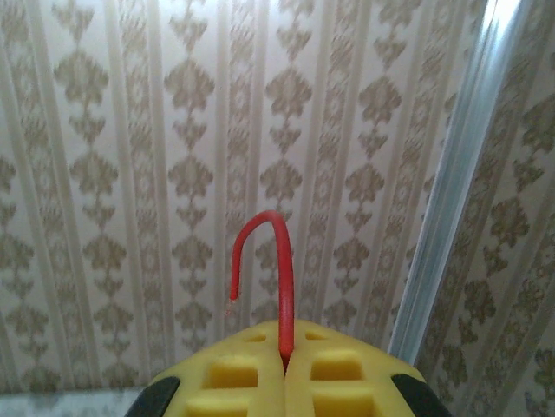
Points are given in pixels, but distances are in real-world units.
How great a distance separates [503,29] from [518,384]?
1.566 ft

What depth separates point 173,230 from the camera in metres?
0.553

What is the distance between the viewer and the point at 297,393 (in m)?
0.059

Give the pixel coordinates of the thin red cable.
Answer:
[282, 261]

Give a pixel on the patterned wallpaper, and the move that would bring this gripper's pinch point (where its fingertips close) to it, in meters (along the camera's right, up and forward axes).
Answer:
[104,174], offset (-0.264, 0.086, 0.410)

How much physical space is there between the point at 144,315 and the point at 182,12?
0.494 metres

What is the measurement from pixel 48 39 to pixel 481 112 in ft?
1.977

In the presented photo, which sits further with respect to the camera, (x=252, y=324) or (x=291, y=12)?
(x=252, y=324)

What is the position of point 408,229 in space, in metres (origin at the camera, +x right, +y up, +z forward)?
(0.233, -0.039, 0.611)

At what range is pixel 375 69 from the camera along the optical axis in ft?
1.617

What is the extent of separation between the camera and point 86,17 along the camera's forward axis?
0.424 metres

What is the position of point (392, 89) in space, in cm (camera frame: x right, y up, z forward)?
(16.9, 17.9, 50.7)

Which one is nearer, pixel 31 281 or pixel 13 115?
pixel 13 115

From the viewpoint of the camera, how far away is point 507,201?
1.525 feet

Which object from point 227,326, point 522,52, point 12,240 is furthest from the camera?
point 227,326

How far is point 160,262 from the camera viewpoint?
572 millimetres

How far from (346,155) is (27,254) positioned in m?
0.534

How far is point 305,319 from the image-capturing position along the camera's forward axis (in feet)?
2.170

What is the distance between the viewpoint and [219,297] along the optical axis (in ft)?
2.021
